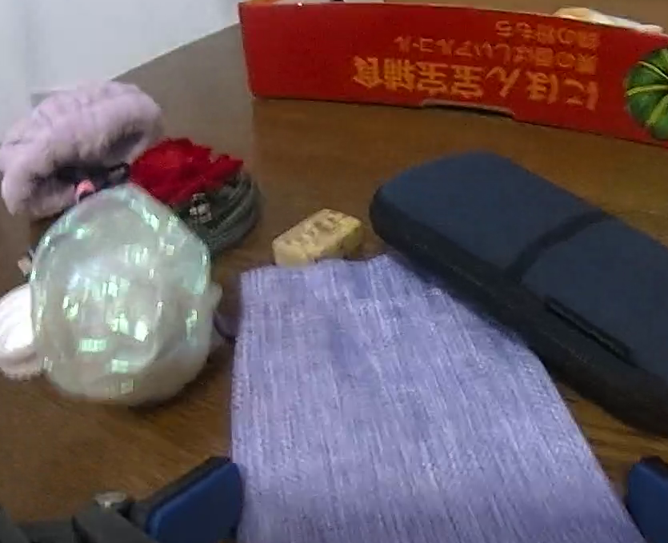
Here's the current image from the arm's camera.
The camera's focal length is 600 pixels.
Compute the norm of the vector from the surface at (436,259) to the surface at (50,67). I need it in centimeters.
about 126.4 centimeters
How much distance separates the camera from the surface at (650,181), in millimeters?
about 284 millimeters
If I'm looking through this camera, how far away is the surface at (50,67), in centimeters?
about 116.5 centimeters
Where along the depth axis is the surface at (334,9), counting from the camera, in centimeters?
about 35.9 centimeters
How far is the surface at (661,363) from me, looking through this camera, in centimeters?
about 14.2 centimeters
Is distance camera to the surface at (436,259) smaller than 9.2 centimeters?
no
